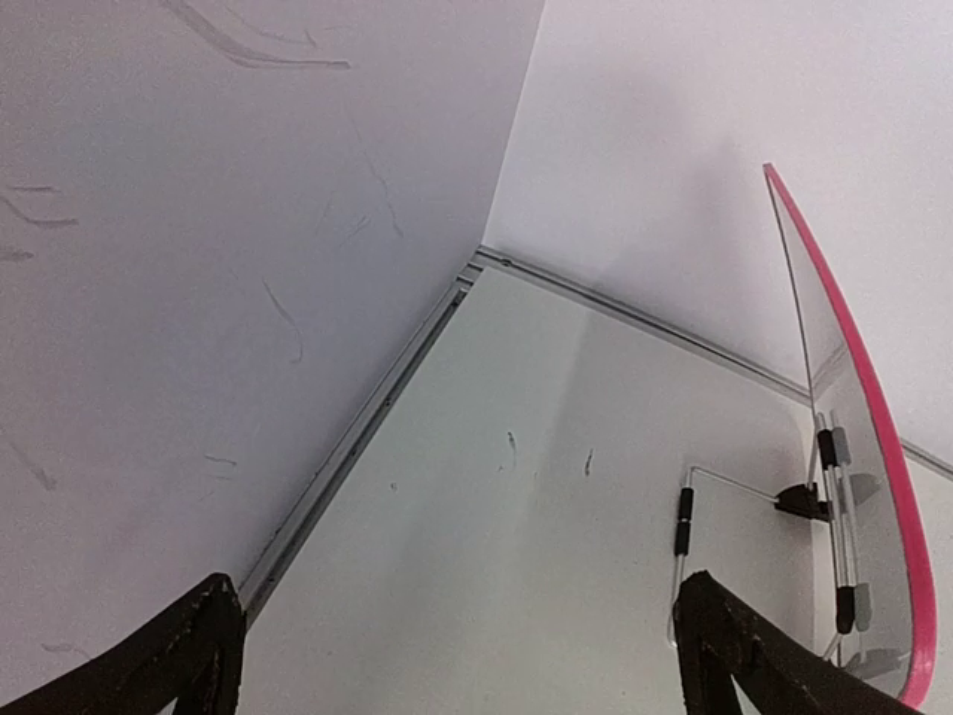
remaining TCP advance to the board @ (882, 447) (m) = 0.028
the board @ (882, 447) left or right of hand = right
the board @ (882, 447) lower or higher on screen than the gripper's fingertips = higher
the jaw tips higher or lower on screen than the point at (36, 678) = higher
